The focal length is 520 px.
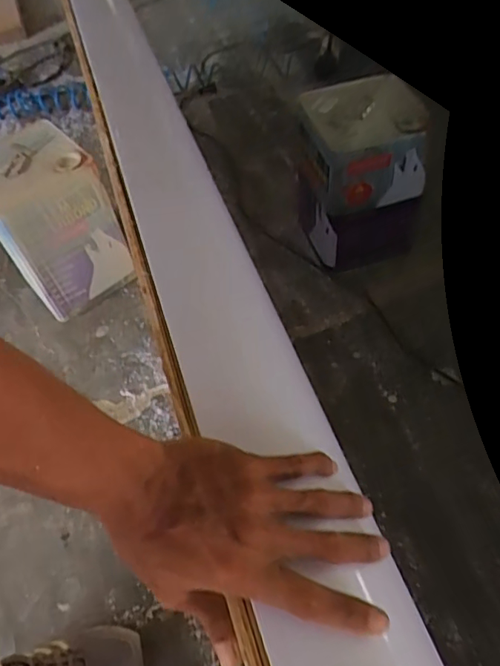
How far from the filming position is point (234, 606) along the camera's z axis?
11.96 inches

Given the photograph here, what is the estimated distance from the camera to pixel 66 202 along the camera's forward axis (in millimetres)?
1033

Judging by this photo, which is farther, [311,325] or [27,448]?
[311,325]

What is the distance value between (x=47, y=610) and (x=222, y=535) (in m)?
0.77

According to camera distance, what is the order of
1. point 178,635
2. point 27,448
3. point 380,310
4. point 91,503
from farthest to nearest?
1. point 380,310
2. point 178,635
3. point 91,503
4. point 27,448

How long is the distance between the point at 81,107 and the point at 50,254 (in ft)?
2.25

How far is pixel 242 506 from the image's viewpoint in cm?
31.2

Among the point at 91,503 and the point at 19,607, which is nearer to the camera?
the point at 91,503

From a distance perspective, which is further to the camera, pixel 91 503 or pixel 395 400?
pixel 395 400

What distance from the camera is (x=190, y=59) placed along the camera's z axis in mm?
1510

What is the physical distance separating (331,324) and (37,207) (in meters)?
0.65

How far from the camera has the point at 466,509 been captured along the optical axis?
0.92 m

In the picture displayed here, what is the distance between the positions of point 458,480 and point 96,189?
0.88 m

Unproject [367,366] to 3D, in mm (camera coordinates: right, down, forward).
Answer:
(243, 68, 1083)

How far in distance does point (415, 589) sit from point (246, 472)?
0.67m

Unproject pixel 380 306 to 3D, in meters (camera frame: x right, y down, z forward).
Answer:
(0.285, -0.058, 1.144)

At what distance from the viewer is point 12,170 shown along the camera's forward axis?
103.6 centimetres

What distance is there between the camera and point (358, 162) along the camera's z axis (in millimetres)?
954

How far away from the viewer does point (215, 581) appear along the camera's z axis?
0.30 meters

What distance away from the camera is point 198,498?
31.4 centimetres

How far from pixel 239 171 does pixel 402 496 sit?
934 millimetres

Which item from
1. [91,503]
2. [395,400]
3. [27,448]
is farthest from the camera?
[395,400]

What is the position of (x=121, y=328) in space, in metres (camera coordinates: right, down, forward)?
(-0.292, -0.011, 1.188)
